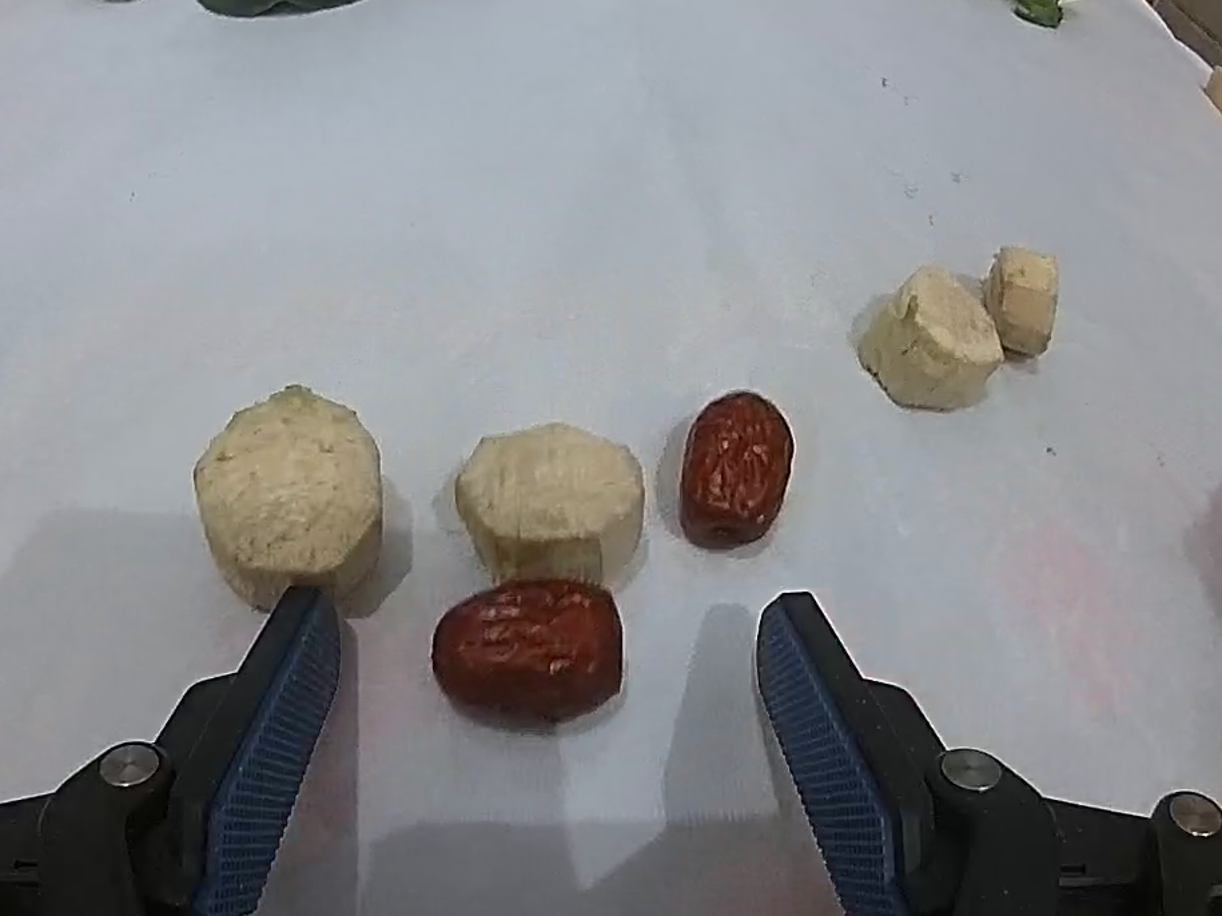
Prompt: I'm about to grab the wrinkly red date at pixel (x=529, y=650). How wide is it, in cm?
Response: 2.7 centimeters.

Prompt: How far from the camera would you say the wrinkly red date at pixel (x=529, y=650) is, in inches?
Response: 4.3 inches.

